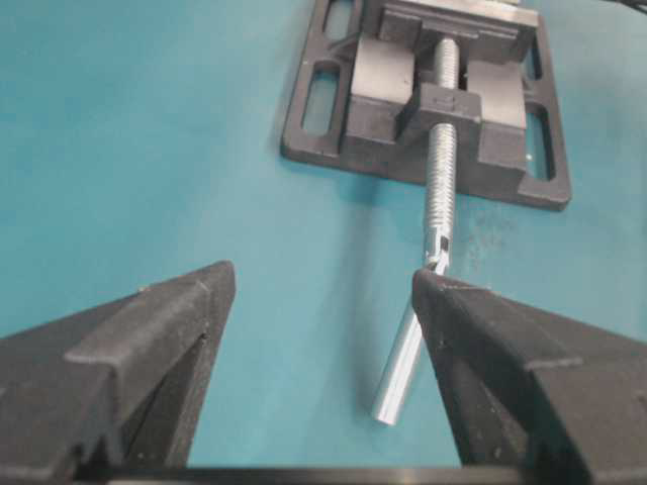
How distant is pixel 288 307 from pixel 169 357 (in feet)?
0.639

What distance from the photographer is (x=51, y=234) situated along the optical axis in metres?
0.313

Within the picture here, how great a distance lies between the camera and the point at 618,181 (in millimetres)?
386

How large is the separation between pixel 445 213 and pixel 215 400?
5.14 inches

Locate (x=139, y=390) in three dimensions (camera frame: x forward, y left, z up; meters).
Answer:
(0.098, 0.026, -0.023)

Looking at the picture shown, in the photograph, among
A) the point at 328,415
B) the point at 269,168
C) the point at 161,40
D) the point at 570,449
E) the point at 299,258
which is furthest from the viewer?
the point at 161,40

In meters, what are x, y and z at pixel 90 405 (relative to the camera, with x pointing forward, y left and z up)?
(0.087, 0.030, -0.023)

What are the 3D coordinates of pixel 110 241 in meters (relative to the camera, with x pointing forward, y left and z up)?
(0.315, 0.099, -0.002)

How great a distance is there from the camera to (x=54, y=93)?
0.367 m

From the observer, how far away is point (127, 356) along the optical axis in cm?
9.4

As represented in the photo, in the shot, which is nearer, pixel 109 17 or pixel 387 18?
pixel 387 18

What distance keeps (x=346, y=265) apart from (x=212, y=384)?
91mm

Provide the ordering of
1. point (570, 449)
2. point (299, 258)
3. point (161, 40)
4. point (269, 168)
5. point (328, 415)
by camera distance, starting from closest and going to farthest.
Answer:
point (570, 449) < point (328, 415) < point (299, 258) < point (269, 168) < point (161, 40)

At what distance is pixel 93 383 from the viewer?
88mm

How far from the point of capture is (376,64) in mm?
377

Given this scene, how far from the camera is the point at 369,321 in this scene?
30.8 cm

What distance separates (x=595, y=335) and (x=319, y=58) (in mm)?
328

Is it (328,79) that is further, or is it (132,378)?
(328,79)

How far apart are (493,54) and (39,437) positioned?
0.359 meters

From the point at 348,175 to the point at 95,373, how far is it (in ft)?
0.922

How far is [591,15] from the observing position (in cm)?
48.5

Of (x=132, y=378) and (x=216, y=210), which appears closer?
(x=132, y=378)

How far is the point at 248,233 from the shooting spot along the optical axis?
328 mm
